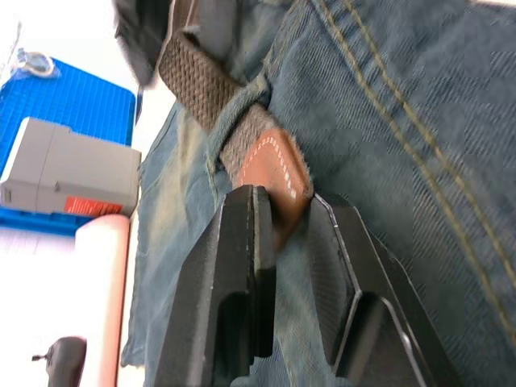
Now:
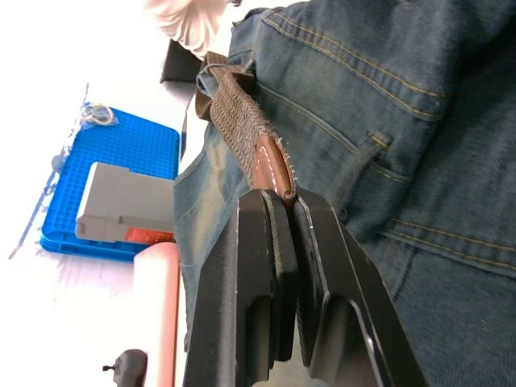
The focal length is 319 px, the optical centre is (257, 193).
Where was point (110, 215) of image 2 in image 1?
[44, 181]
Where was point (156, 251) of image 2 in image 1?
[102, 224]
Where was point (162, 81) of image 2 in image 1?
[117, 36]
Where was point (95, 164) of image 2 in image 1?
[26, 120]
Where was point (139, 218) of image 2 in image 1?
[81, 186]
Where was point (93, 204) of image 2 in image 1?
[22, 167]
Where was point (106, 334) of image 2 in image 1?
[40, 318]
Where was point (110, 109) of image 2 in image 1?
[51, 59]
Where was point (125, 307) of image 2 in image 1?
[65, 287]
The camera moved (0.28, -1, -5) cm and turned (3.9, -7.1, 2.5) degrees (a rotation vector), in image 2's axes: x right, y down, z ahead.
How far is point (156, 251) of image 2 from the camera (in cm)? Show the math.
Match in image 1: (102, 224)
Lens distortion: small
Corrected for the turn = (102, 224) rotated by (-3.9, 7.1, -2.5) degrees = (149, 250)
Disparity in x = 149 - 156 = -7 px, too small to triangulate
Depth ~ 50.7 cm
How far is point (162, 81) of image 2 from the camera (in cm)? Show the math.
Match in image 1: (117, 36)
Lens distortion: small
Corrected for the turn = (117, 36) rotated by (-3.9, 7.1, -2.5) degrees = (160, 73)
Disparity in y = 73 - 81 = -8 px, too small to triangulate
Depth ~ 97.6 cm
